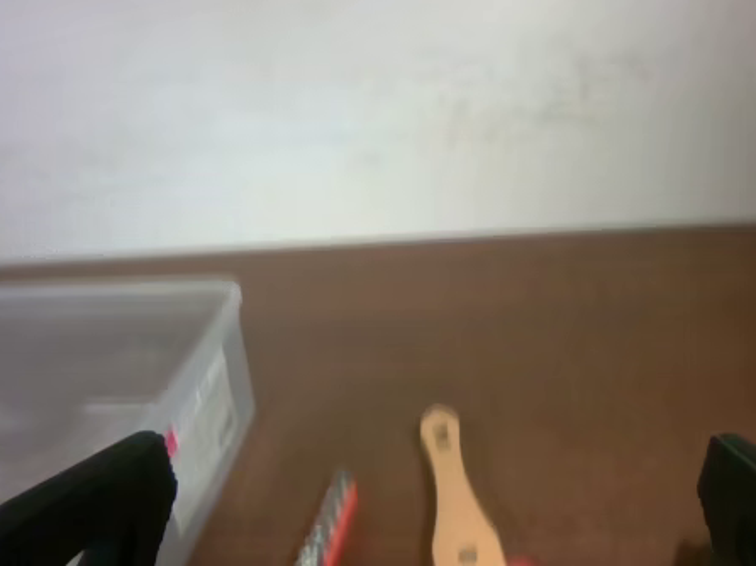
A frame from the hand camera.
<question>The container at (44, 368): still ahead of the fingertips after they advance 4 inches in the direction they face? Write 1 for yes and 0 for no.</question>
<answer>1</answer>
<question>In this wrist-cam shot, is the container on the left or the right side of the fingers?</question>
<answer>left</answer>
